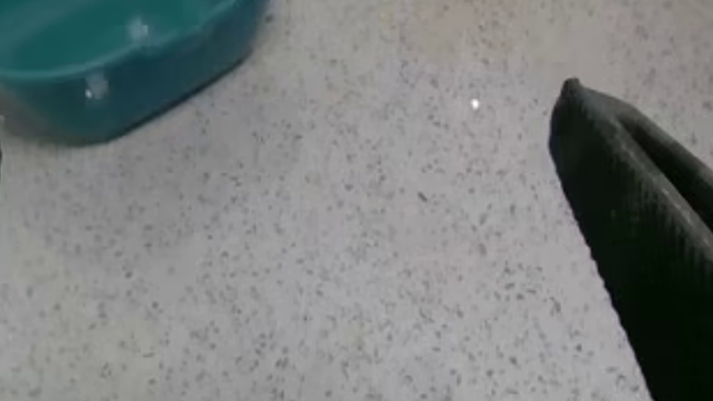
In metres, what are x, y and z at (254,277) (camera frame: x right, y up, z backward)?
(-0.051, -0.038, -0.370)

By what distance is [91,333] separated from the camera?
0.346m

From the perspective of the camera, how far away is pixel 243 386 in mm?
333

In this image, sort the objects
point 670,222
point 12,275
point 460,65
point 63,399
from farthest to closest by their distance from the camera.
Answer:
point 460,65 → point 12,275 → point 63,399 → point 670,222

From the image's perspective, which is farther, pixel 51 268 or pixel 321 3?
pixel 321 3

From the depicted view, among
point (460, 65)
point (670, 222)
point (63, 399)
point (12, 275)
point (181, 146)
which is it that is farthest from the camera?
point (460, 65)

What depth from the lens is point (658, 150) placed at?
11.0 cm

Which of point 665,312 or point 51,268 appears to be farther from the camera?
point 51,268

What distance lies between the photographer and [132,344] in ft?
1.127

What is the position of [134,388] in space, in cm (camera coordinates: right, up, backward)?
(-9.9, -8.5, -32.9)

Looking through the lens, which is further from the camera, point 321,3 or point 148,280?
point 321,3

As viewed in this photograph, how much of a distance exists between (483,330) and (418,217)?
69mm

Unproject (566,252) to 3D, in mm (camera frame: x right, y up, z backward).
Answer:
(98, -24, -386)

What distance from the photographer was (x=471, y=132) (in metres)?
0.437

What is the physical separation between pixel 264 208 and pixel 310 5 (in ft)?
0.603

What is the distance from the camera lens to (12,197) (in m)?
0.398

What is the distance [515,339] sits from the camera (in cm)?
35.4

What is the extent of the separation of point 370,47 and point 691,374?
40.9cm

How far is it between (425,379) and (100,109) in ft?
0.713

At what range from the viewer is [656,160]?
0.362 ft

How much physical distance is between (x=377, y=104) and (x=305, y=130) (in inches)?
1.83

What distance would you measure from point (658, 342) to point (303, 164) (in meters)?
0.325

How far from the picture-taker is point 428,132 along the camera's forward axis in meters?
0.436
